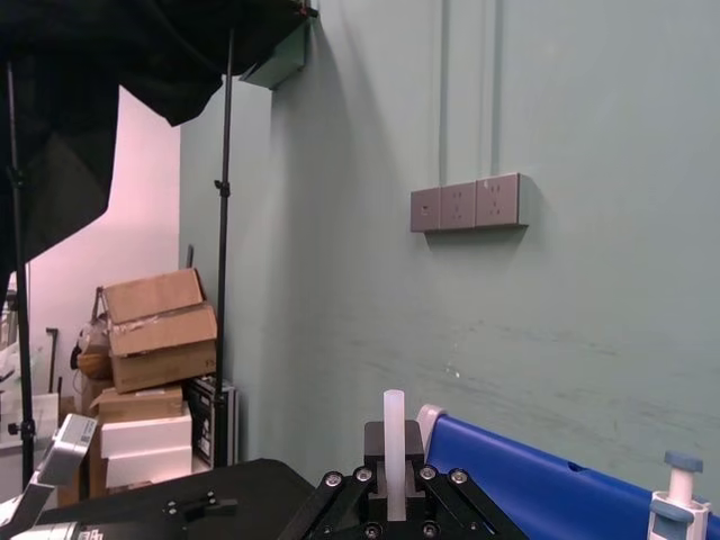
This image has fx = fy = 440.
<question>Next, the distance between the surface at 248,205 and the surface at 404,343.</question>
<answer>~99.1 cm</answer>
<question>Next, the distance between the surface at 370,50 and the surface at 59,236.</question>
<answer>~91.5 cm</answer>
<question>Next, the distance between the surface at 440,297 and the surface at 332,107.</question>
<answer>~66.3 cm</answer>
